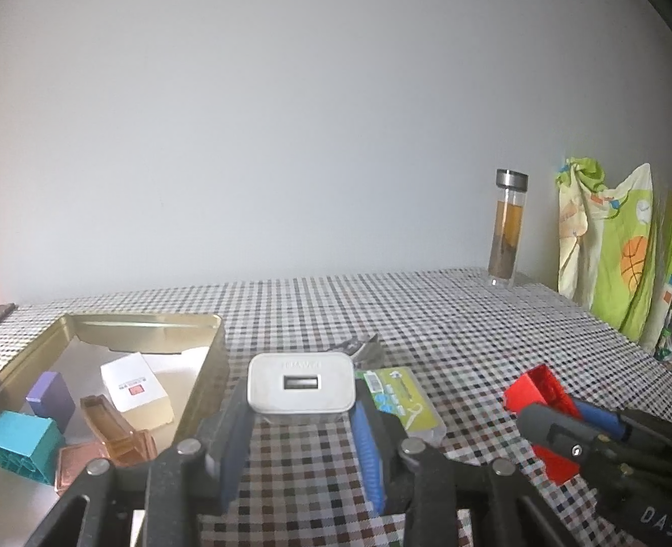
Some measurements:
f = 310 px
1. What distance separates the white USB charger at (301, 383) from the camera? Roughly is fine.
It's roughly 103 mm from the lens.
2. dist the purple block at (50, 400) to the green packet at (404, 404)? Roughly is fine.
Around 266 mm.
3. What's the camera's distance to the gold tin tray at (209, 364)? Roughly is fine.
Looks like 199 mm.
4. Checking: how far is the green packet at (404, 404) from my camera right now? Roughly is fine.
That's 197 mm.
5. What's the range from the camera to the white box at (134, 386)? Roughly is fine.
Roughly 178 mm.
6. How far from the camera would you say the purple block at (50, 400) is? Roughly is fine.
Maybe 140 mm.
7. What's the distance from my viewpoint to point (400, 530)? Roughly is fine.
It's roughly 125 mm from the lens.
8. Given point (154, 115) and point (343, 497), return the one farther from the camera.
Point (154, 115), I'd say.
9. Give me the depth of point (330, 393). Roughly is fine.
It's about 101 mm away.
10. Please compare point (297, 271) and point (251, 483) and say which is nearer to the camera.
It looks like point (251, 483) is nearer.
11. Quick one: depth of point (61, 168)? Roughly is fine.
Roughly 347 mm.
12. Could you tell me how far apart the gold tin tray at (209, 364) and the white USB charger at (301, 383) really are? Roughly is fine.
The distance is about 126 mm.
